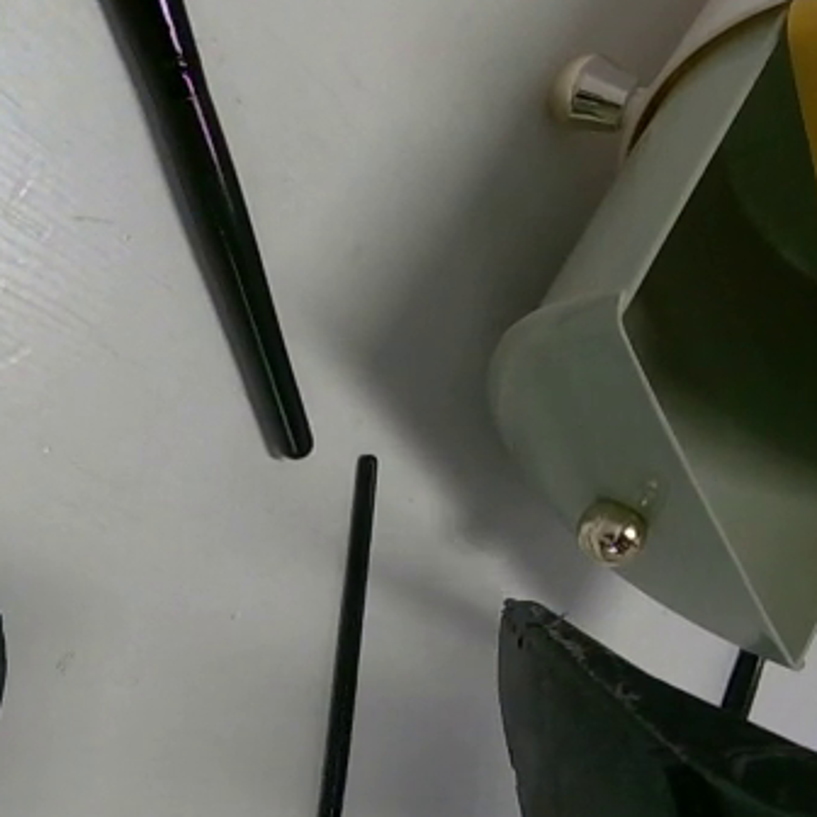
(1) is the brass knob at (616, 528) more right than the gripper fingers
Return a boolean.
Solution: true
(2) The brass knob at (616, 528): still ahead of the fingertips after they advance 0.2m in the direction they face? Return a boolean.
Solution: false
